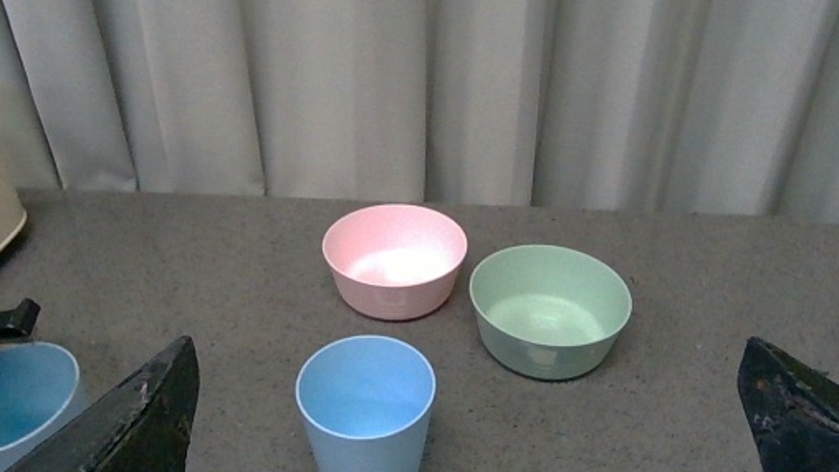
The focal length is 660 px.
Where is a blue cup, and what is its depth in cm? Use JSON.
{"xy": [364, 390], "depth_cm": 41.3}
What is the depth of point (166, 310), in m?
0.55
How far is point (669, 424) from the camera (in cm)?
44.3
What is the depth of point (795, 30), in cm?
59.2
